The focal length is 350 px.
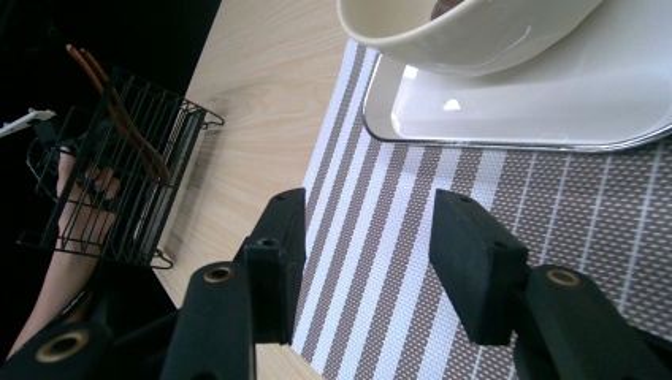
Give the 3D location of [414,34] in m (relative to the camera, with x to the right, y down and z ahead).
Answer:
(0.027, -0.053, 0.117)

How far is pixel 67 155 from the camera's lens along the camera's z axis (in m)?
0.464

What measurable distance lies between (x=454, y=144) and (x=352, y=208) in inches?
3.13

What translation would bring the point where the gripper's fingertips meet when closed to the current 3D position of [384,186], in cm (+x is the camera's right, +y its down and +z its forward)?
(2.0, -0.9, 9.1)

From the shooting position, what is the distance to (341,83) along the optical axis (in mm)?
272

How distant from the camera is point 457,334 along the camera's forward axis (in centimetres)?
14.5

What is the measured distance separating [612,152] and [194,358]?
5.77 inches

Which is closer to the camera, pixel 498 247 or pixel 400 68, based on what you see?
pixel 498 247

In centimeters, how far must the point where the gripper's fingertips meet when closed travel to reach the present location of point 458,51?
6.9

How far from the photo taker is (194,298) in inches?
2.43

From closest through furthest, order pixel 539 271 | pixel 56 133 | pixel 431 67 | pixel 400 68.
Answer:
pixel 539 271
pixel 431 67
pixel 400 68
pixel 56 133

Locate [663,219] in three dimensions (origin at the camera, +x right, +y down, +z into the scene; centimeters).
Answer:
(10.4, 0.9, 10.9)

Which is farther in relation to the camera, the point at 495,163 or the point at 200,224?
the point at 200,224

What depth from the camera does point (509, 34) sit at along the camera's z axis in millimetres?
118

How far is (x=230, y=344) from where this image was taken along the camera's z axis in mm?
52

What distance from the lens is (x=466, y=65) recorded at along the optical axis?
0.138m

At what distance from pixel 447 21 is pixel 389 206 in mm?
107

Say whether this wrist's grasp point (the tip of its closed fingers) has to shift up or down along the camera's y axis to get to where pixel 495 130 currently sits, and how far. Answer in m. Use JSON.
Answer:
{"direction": "up", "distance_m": 0.034}

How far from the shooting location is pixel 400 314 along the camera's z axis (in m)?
0.169

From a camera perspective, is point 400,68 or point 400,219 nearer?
point 400,219

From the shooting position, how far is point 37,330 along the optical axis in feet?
1.539

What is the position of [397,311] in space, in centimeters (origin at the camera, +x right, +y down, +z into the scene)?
(3.0, 6.0, 17.1)

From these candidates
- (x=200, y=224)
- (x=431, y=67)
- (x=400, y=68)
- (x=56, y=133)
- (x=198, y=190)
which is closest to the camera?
(x=431, y=67)

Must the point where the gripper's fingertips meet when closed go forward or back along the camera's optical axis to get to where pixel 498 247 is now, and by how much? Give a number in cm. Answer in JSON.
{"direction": "back", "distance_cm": 4.3}

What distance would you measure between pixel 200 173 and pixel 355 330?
0.348 metres

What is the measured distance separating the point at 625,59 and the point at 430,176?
8.9 cm
